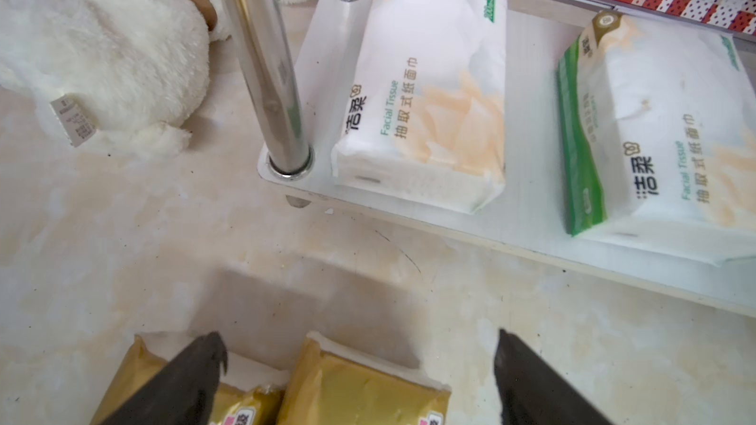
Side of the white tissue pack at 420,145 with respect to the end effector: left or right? Confirmed: right.
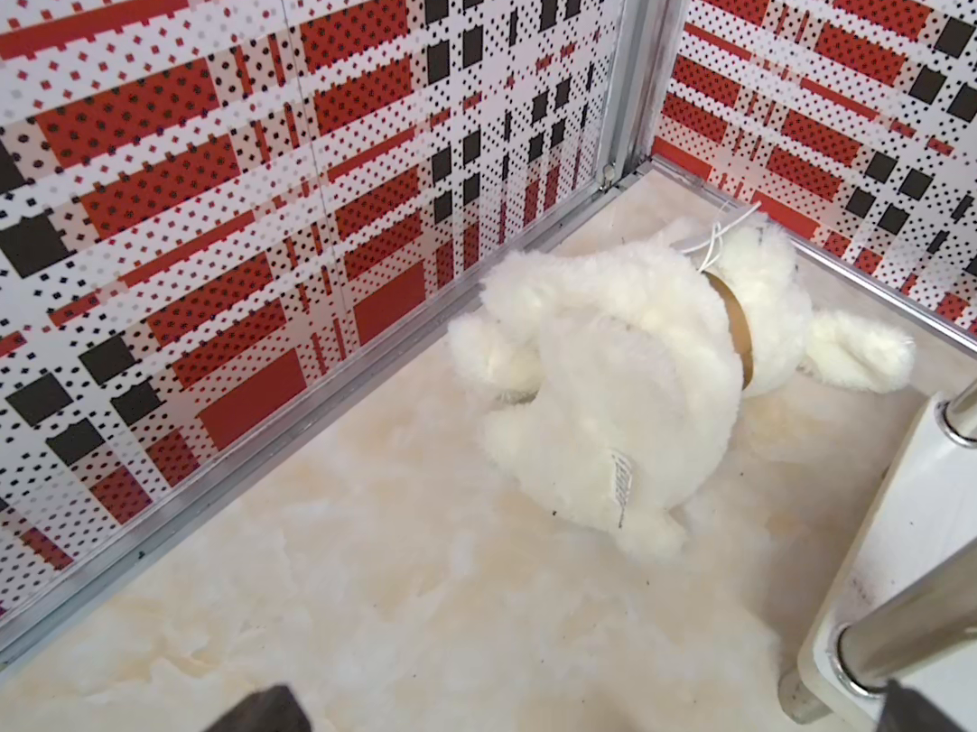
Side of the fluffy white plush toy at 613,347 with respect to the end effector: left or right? Confirmed: right.
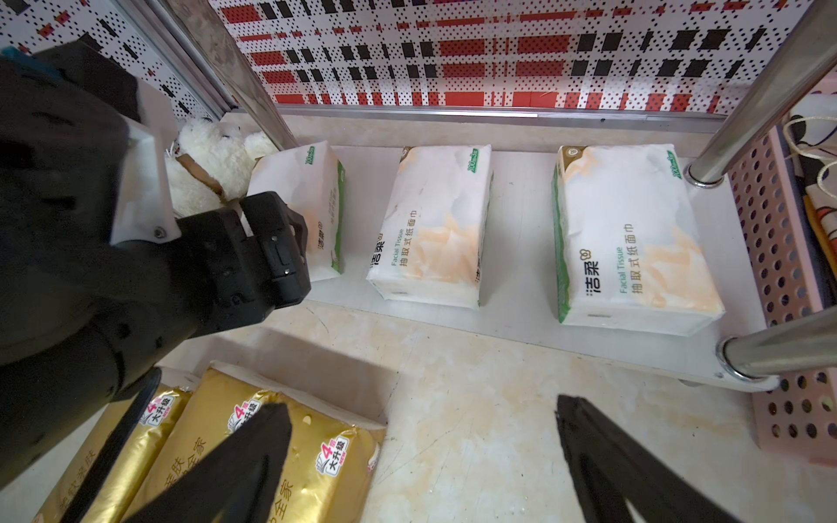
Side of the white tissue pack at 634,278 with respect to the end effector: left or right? Confirmed: right.
